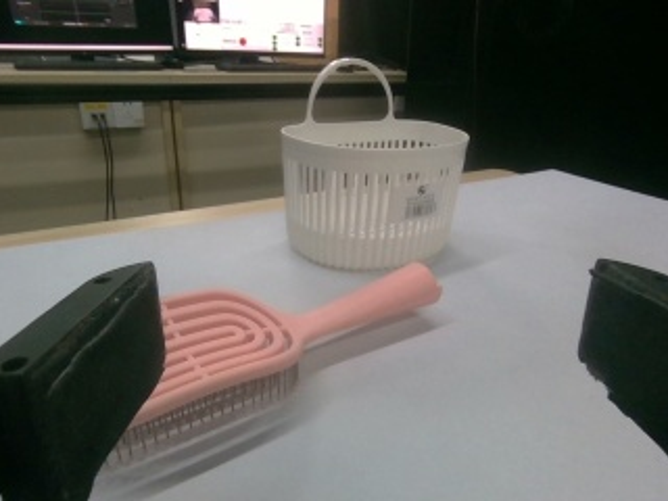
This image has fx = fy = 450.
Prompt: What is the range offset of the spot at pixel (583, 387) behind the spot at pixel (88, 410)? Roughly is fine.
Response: 19 cm

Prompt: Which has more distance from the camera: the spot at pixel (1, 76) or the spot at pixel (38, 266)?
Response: the spot at pixel (1, 76)

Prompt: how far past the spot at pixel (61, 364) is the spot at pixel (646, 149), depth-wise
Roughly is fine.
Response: 98 cm

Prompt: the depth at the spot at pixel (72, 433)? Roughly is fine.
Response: 6 cm

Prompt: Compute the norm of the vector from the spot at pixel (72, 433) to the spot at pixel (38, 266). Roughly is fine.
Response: 35 cm

